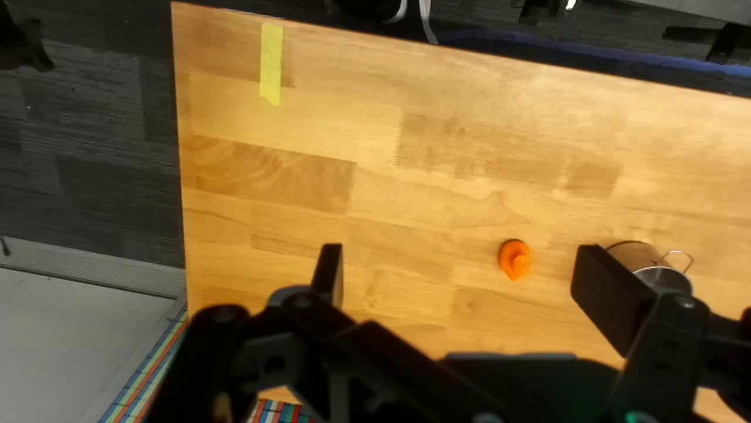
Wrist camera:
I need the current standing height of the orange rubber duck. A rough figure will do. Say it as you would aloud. three centimetres
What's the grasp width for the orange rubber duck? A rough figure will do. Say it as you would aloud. four centimetres
